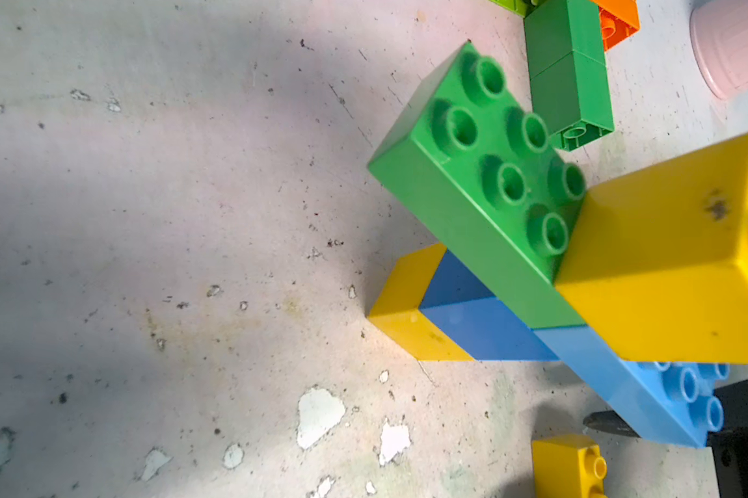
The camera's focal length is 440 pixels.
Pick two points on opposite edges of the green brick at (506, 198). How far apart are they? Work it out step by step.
Actual span ≈ 3.4 cm
Edge pixels: (453, 252), (554, 150)
Apparent span = √((554 - 453)² + (252 - 150)²) = 144 px
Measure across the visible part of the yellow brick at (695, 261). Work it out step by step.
Actual span ≈ 4.3 cm
Edge pixels: (693, 361), (698, 150)
Apparent span = √((698 - 693)² + (361 - 150)²) = 211 px
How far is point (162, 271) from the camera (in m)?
0.145
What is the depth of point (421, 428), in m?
0.191
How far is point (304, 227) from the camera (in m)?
0.175
